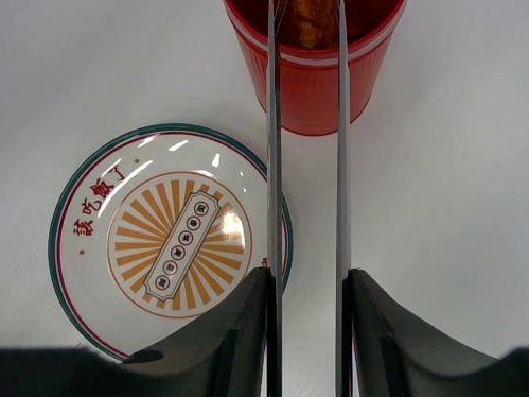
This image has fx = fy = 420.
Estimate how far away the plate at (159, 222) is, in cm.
33.9
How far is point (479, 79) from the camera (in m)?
0.369
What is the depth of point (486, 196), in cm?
36.0
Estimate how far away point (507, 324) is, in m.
0.351
